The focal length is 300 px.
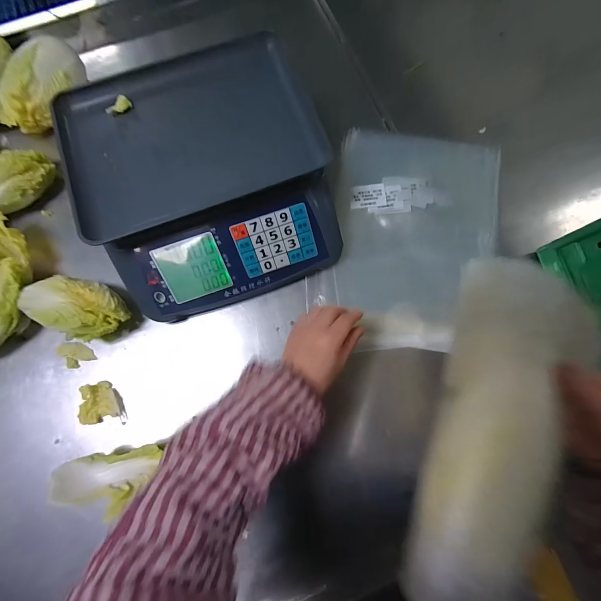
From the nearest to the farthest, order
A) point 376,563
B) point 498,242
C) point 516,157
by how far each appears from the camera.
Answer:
point 376,563 → point 498,242 → point 516,157

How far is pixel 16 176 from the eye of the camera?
487 mm

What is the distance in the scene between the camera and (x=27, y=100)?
510mm

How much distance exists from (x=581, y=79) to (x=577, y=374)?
82.9 centimetres

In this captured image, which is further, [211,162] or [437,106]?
[437,106]

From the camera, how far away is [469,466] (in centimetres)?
25.9

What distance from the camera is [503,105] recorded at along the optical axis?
2.745ft

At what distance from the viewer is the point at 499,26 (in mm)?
784

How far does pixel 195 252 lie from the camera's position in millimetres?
427

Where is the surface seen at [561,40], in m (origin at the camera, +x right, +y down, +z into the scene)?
(0.613, -0.610, 0.701)

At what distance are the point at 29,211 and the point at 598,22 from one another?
1214 millimetres

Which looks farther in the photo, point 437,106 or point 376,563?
point 437,106

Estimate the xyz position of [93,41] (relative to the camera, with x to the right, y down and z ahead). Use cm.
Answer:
(-45.7, -57.0, 65.8)

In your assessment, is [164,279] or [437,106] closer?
[164,279]

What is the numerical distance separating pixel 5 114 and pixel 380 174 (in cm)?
66.8

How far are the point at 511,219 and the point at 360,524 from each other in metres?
0.903

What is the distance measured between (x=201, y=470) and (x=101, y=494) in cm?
28.7

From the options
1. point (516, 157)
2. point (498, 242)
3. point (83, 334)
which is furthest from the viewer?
point (516, 157)

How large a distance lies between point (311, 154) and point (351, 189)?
13.6 cm

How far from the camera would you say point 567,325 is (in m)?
0.263

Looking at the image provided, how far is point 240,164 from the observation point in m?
0.416

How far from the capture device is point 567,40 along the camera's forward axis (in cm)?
69.2

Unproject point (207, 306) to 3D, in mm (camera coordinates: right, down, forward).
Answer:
(-144, 10, 463)
